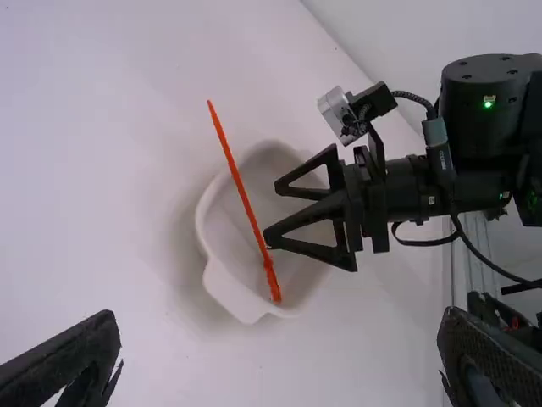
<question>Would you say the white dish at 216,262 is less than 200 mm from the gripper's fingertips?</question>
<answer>Yes</answer>
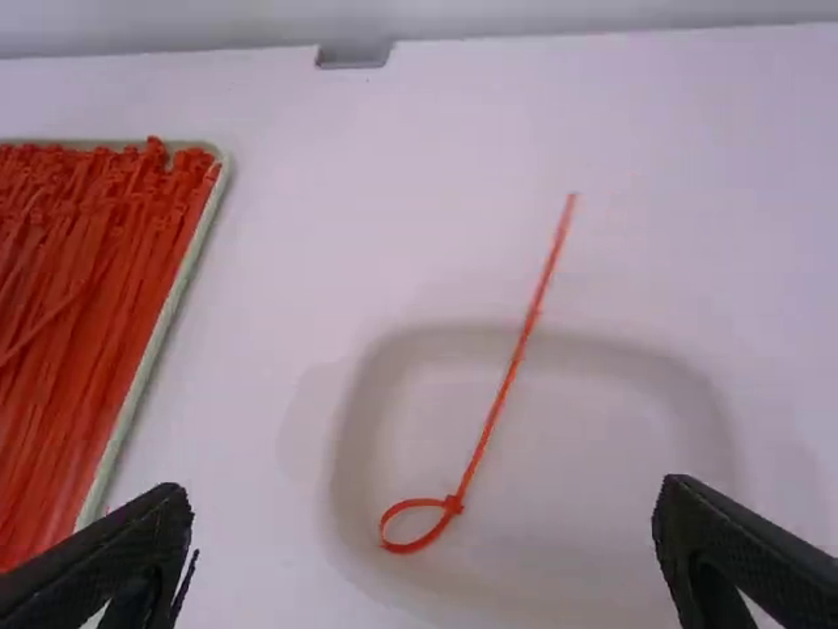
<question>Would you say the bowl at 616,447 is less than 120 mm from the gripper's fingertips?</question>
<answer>No</answer>
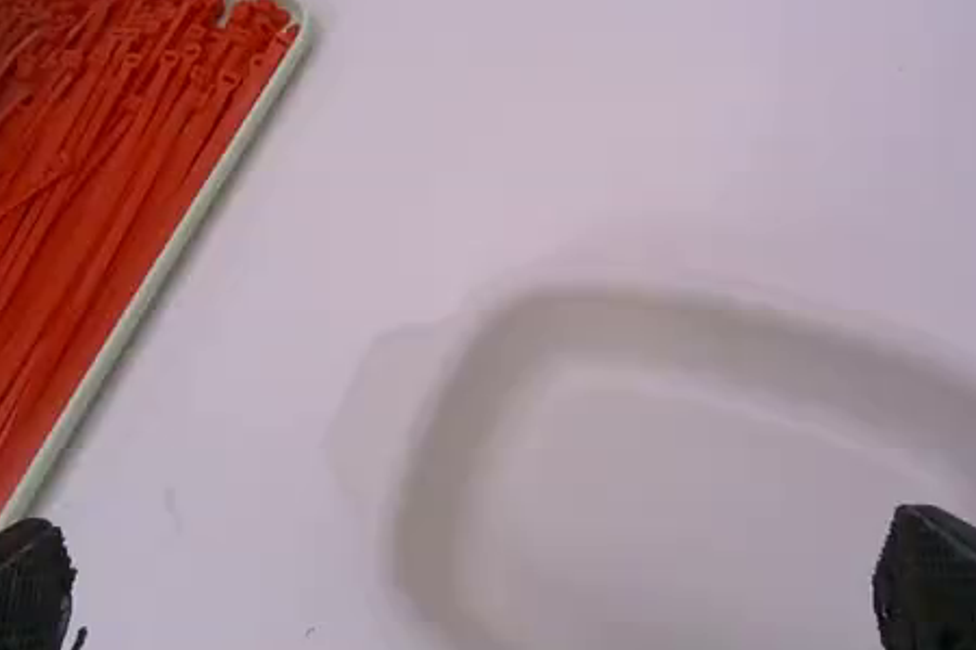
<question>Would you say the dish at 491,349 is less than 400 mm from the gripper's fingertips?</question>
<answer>Yes</answer>
